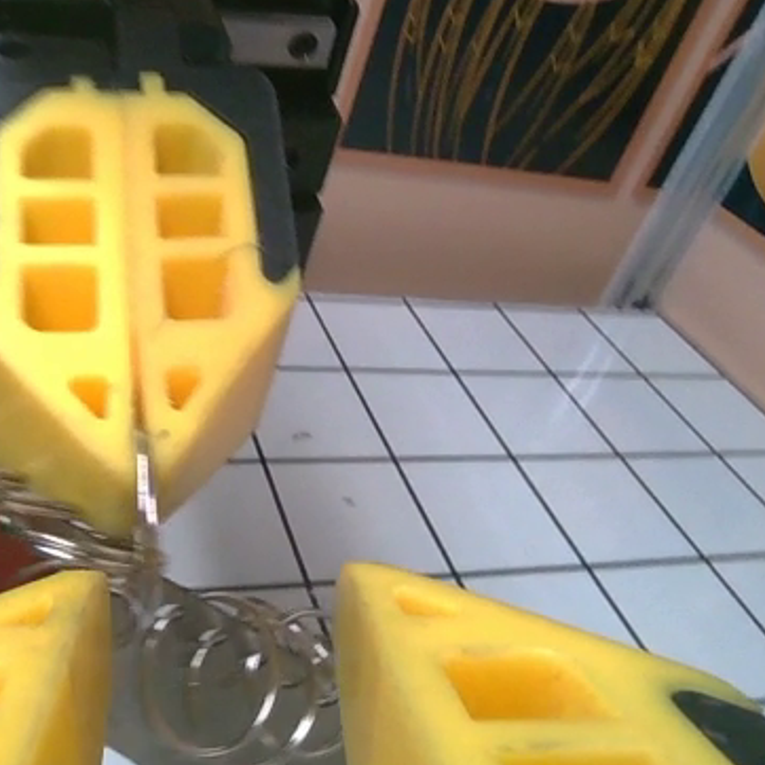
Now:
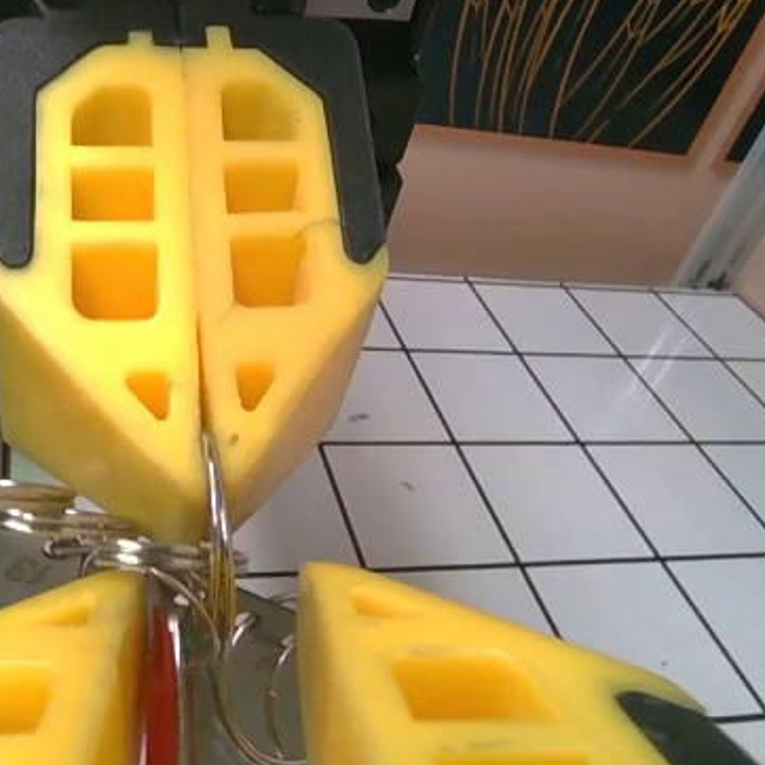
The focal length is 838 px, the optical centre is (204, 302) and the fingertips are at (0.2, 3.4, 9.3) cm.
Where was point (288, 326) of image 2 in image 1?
[212, 336]
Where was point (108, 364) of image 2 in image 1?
[54, 370]
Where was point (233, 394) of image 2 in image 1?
[163, 395]
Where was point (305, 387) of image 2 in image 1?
[226, 389]
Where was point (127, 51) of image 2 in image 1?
[70, 95]
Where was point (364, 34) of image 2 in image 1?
[281, 82]
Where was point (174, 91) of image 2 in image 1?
[112, 131]
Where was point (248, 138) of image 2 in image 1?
[178, 172]
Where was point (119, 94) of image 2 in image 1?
[63, 132]
